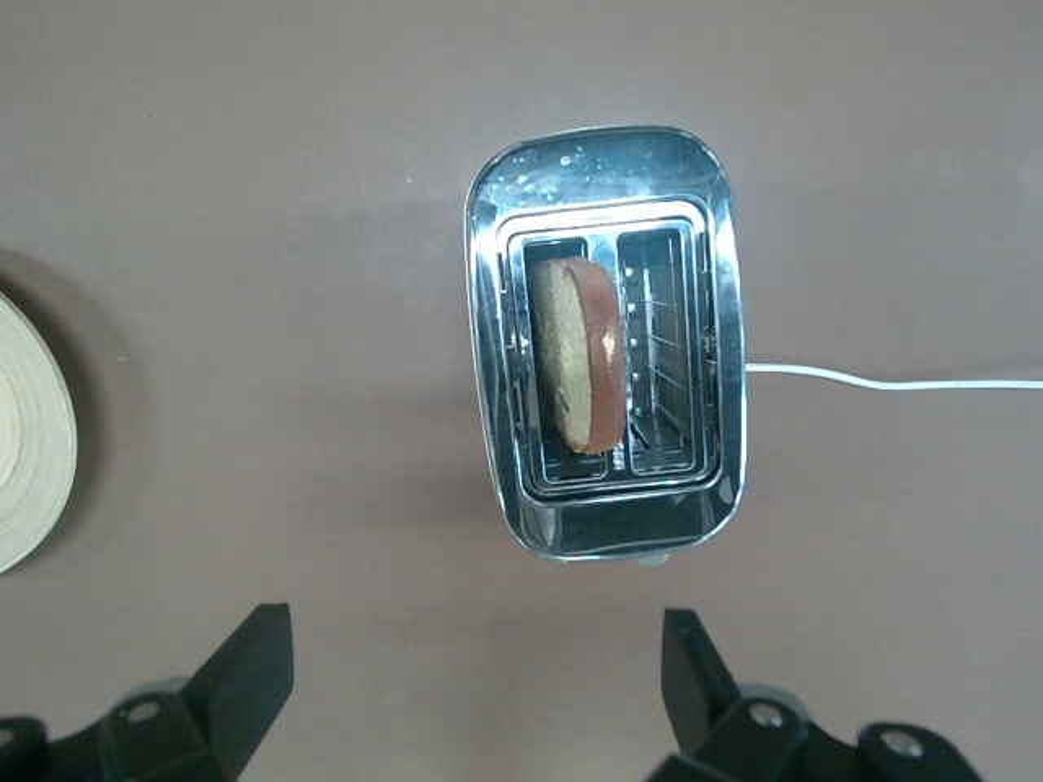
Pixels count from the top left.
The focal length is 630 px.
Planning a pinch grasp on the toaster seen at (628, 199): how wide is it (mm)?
~155 mm
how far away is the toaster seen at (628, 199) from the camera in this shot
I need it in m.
~0.344 m
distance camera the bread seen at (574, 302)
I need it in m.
~0.318 m
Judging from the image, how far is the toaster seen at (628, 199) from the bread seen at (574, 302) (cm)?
~7.3 cm
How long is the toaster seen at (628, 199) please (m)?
~0.247 m
